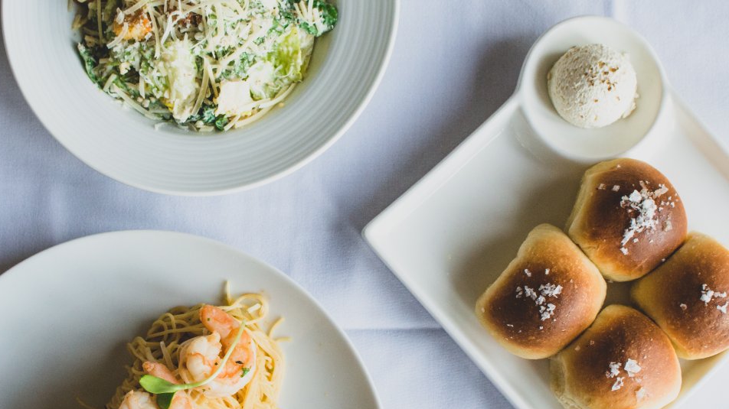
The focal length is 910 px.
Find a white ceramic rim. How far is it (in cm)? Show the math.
Pixel: (651, 53)
Opposite edges: (518, 77), (669, 97)
Size in the image = sqrt((669 - 518)**2 + (97 - 77)**2) = 152 px
Actual size ~ 8.7 cm
Distance = focal length * actual size / size in the image = 910 * 8.7 / 152 = 52.1 cm
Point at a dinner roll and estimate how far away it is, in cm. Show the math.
Pixel: (542, 295)
Opposite edges: (505, 347), (578, 248)
Size in the image = sqrt((578 - 505)**2 + (347 - 248)**2) = 123 px
Actual size ~ 6.9 cm
Distance = focal length * actual size / size in the image = 910 * 6.9 / 123 = 51.0 cm
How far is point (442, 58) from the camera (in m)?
0.546
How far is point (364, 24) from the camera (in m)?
0.482
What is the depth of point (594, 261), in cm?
52.5
